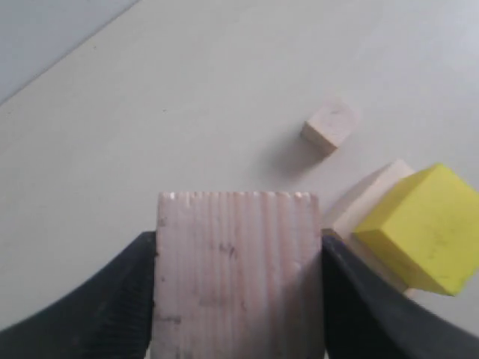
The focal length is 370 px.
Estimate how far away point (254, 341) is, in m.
0.063
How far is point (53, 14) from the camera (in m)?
0.374
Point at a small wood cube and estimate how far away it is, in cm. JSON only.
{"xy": [334, 121], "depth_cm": 35.2}
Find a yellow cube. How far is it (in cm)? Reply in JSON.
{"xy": [421, 229], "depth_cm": 23.1}
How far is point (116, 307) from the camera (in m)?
0.078
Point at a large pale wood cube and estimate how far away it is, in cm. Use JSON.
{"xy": [227, 299], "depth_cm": 7.8}
